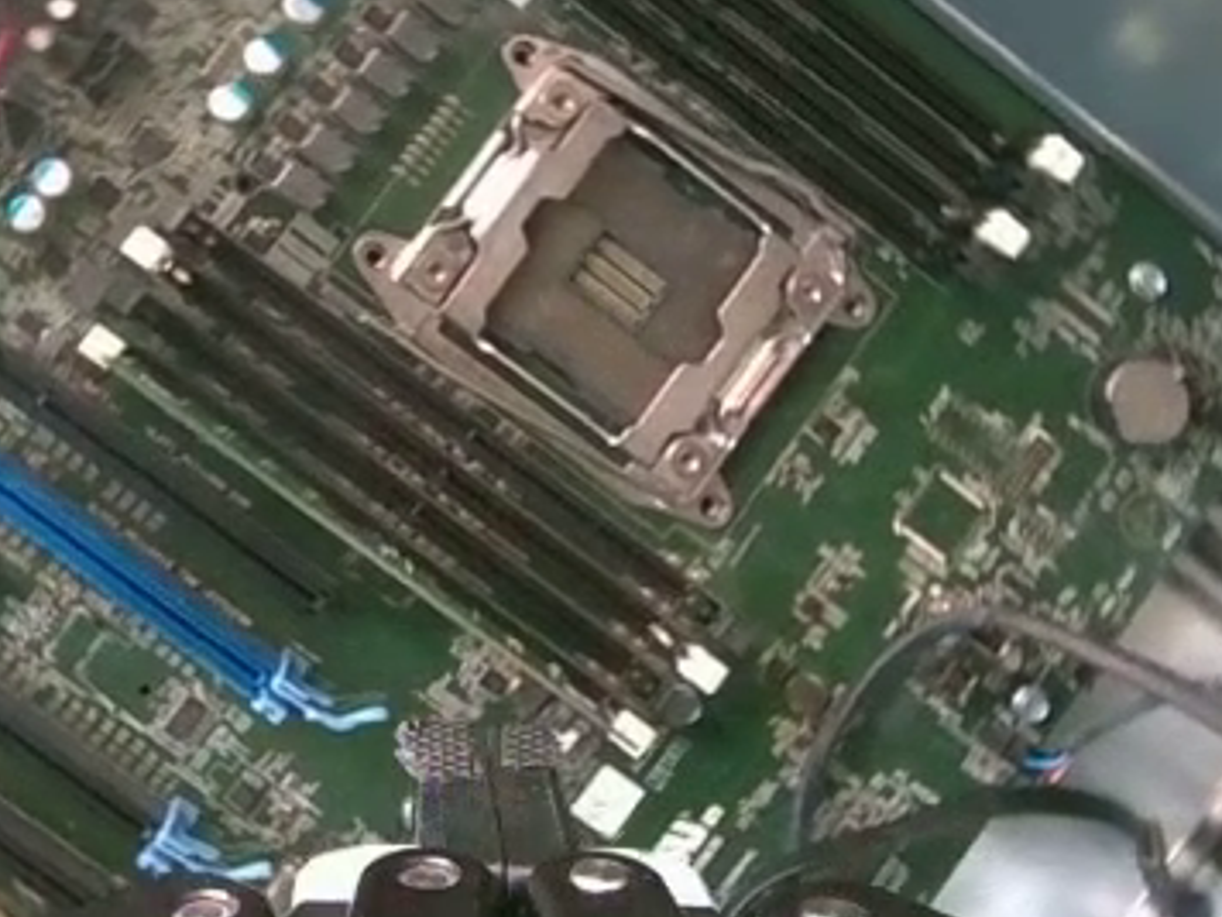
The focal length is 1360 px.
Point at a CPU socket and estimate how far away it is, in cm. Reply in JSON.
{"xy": [619, 279], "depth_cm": 30.8}
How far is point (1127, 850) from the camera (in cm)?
33.0
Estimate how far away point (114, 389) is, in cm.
30.2
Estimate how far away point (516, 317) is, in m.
0.30
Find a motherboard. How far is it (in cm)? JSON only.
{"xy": [475, 286], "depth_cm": 29.8}
